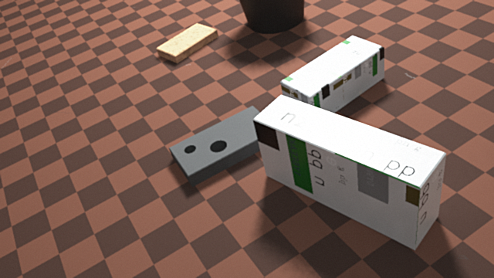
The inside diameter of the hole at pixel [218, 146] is 1.3cm.
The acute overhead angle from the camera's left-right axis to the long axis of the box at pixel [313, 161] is 42 deg.
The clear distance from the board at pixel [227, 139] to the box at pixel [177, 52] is 12.4cm.
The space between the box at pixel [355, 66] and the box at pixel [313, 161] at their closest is 2.8cm.
